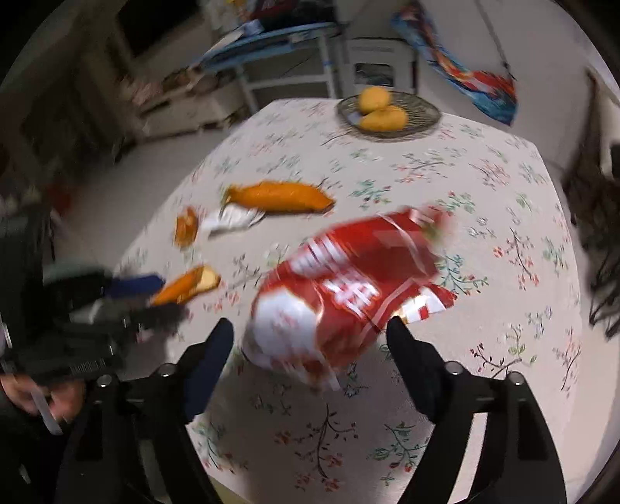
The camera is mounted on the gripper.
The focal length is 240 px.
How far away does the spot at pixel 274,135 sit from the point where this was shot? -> 309 mm
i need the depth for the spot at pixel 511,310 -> 124 mm
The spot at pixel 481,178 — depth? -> 198 mm
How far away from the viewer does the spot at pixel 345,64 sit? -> 856 mm
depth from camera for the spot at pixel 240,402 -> 132 mm
